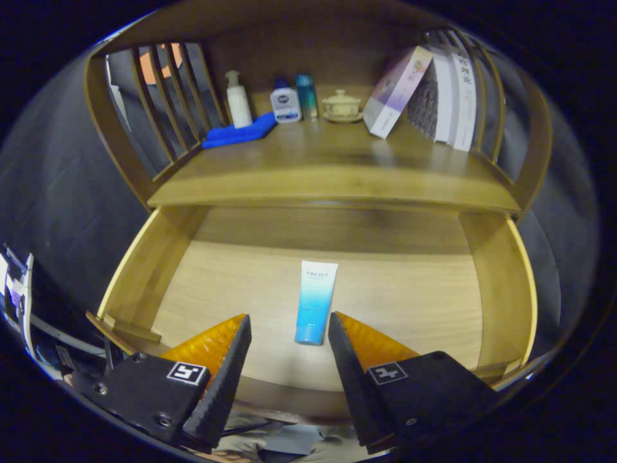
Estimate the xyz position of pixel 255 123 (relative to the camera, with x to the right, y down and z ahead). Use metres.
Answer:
(-0.114, -0.282, 0.394)

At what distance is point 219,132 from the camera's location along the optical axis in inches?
13.62

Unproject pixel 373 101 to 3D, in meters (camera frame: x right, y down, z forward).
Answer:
(0.134, -0.292, 0.313)

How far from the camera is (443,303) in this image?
21.2cm

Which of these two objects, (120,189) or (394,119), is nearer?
(394,119)

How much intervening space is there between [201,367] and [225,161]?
12.60 inches

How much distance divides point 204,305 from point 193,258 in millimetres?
99

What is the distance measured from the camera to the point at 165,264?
0.266 meters

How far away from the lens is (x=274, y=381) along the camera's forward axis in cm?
17.4

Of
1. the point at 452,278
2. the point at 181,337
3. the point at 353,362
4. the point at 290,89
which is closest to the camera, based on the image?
the point at 353,362

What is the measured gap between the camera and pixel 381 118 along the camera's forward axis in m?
0.270

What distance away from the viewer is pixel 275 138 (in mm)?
340

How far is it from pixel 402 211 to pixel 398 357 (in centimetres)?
30.2

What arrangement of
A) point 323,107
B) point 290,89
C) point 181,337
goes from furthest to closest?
point 323,107, point 290,89, point 181,337

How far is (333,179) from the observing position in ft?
0.716

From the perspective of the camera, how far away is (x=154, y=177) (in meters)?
0.260

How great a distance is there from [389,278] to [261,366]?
0.205m

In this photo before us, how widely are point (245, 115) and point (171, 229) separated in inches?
12.97

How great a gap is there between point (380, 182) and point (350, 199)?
0.044 m

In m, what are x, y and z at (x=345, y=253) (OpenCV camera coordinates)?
(0.053, 0.035, 0.290)

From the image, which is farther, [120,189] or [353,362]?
[120,189]

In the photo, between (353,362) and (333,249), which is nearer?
(353,362)

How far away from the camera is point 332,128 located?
1.143 feet
